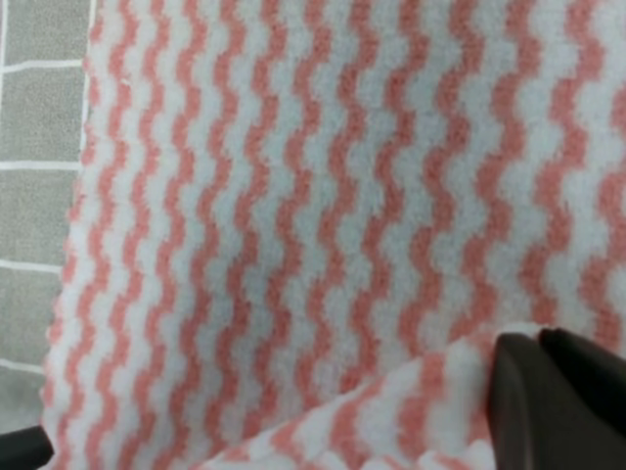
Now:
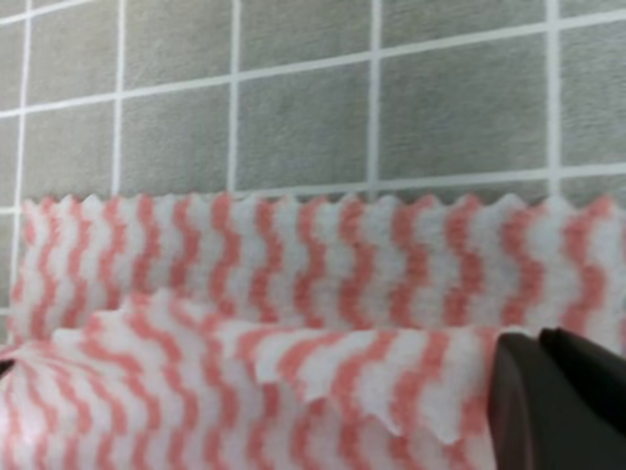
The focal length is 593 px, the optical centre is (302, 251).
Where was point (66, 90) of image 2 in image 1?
out of view
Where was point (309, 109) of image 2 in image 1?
out of view
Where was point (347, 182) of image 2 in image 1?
out of view
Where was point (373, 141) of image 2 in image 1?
out of view
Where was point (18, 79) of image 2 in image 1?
out of view
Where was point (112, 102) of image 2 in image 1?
out of view
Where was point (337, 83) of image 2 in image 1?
out of view
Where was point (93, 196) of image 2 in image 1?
out of view
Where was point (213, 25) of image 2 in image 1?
out of view
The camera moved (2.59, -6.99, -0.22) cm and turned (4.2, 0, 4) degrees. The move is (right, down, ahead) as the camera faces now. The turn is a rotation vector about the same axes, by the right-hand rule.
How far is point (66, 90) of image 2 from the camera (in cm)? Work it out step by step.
In image 1: out of view, so can't triangulate
Estimated depth ~ 22.1 cm
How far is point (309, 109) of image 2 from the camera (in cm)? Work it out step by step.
In image 1: out of view, so can't triangulate
Estimated depth ~ 18.0 cm
